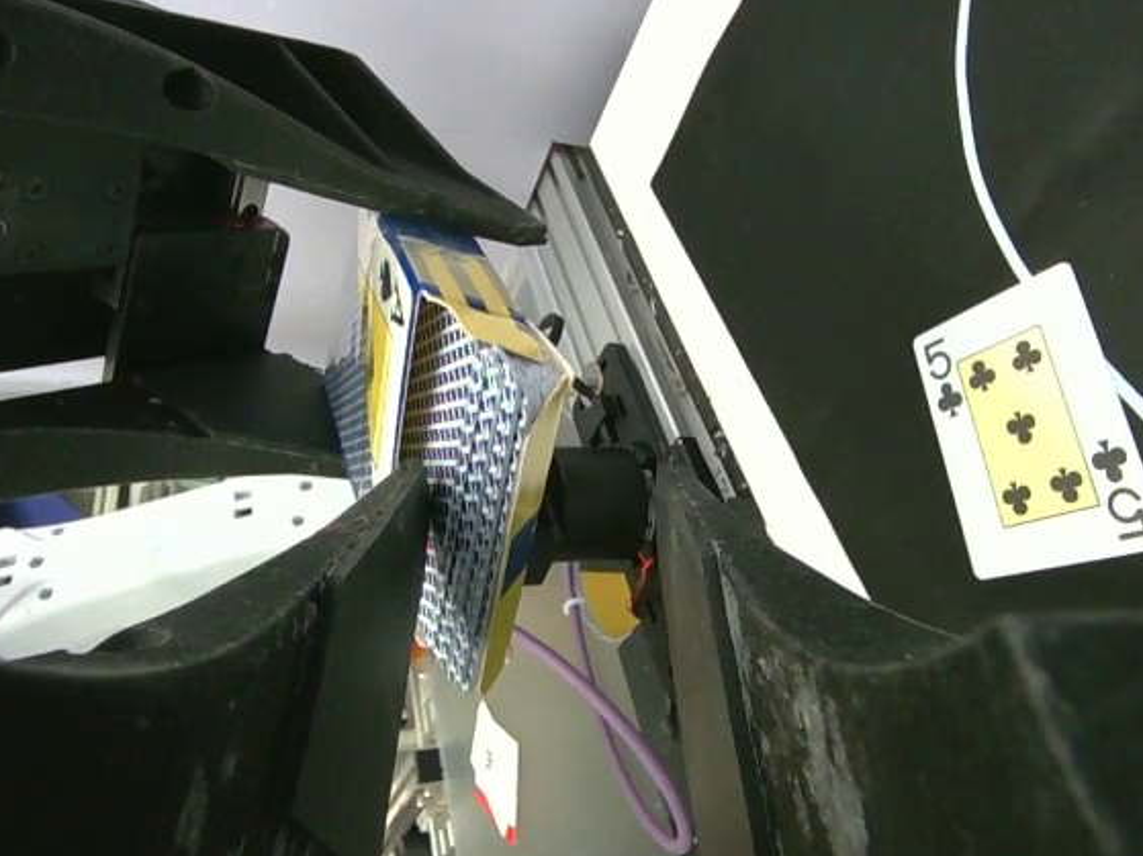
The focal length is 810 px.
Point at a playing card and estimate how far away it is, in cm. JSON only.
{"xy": [1035, 442], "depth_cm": 24.9}
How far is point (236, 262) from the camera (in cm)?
21.2
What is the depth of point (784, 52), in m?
0.372
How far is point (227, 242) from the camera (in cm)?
20.8
